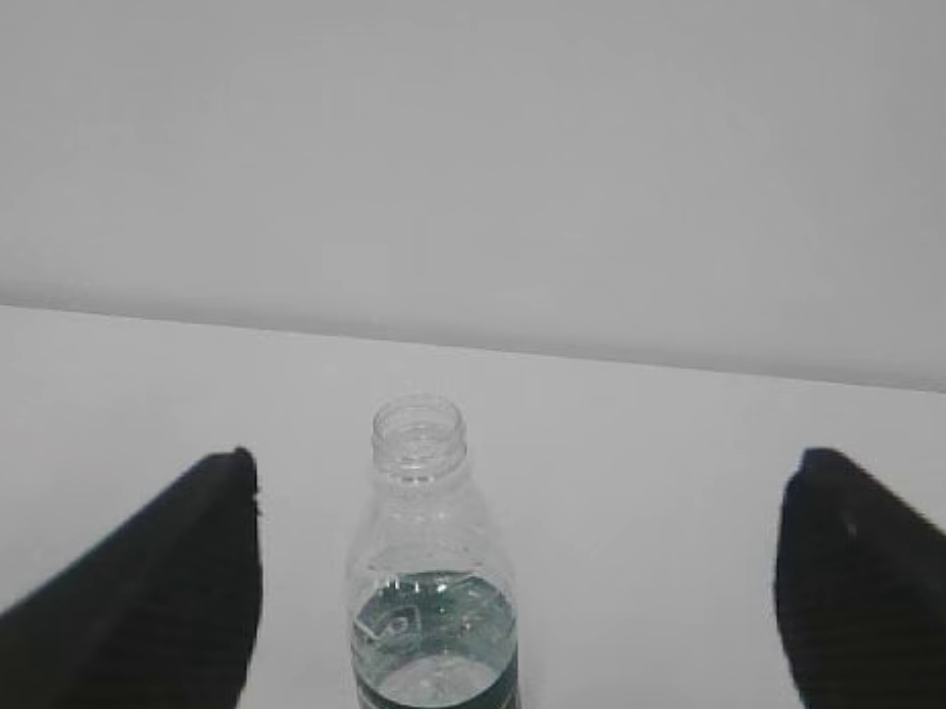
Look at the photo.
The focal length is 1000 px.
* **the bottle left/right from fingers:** left by 0.025 m
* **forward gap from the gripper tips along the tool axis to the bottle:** 0.155 m
